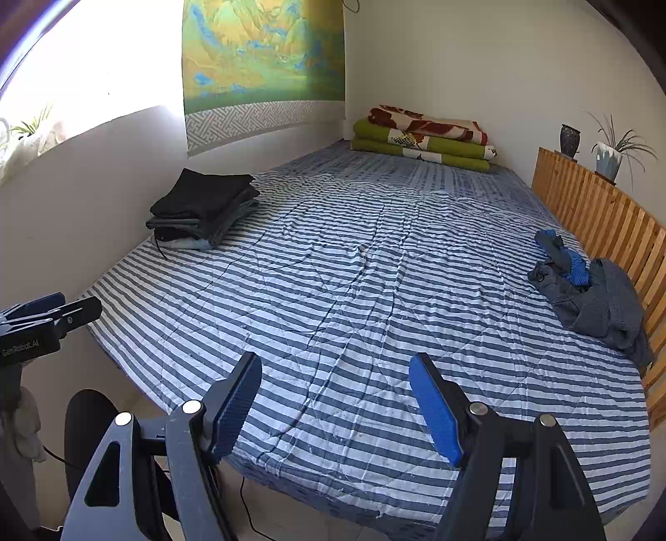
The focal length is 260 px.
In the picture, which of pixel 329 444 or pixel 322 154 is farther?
pixel 322 154

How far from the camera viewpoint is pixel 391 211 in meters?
0.68

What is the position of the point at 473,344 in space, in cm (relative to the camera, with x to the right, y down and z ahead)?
(20.9, 8.9, 33.8)

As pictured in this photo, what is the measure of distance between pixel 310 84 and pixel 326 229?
3.562ft

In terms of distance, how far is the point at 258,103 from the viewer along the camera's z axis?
0.83 m

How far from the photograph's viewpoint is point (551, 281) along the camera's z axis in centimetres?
36.7

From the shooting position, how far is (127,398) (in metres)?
0.58

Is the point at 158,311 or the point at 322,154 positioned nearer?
the point at 158,311

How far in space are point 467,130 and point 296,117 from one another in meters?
0.94

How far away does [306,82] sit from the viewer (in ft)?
3.44

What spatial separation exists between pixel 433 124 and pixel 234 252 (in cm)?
129.0

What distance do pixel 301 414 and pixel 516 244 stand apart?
656mm

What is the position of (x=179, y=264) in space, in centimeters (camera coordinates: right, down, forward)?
(-36.8, -5.2, 52.7)

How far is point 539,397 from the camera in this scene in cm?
25.2

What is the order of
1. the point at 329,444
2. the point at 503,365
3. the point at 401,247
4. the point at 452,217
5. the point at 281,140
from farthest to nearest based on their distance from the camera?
the point at 281,140, the point at 452,217, the point at 401,247, the point at 503,365, the point at 329,444

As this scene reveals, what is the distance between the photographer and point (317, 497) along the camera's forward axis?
0.20 m

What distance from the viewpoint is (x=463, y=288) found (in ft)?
1.42

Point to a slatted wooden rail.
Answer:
[603,224]
